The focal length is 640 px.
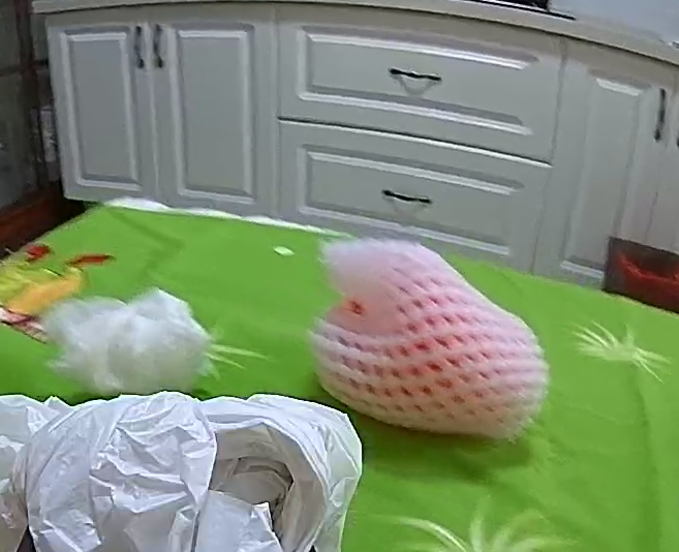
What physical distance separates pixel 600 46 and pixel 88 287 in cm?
143.2

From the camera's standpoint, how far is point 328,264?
288 millimetres

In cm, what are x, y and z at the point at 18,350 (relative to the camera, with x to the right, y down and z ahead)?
(-17.1, 3.8, 30.9)

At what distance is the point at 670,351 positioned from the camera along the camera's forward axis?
37.4 centimetres

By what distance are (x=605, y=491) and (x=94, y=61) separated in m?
1.88

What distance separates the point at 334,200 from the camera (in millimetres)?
1767

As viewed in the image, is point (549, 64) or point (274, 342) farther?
point (549, 64)

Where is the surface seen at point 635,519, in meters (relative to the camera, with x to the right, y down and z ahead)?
(0.134, 0.095, 0.242)

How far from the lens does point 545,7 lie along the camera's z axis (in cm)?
159.5

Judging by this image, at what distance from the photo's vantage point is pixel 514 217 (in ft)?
5.38

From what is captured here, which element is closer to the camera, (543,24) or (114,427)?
(114,427)

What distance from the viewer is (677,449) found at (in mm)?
288

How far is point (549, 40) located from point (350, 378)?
1429 millimetres

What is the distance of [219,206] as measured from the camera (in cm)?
187.9

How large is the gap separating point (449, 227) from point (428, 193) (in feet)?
0.34

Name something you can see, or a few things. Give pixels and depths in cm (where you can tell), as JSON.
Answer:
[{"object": "pink foam fruit net", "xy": [428, 353]}, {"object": "small white wad", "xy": [128, 343], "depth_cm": 26.5}]

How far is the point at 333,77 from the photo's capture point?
1.63 meters

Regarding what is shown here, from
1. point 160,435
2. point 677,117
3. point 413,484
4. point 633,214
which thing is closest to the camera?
point 160,435
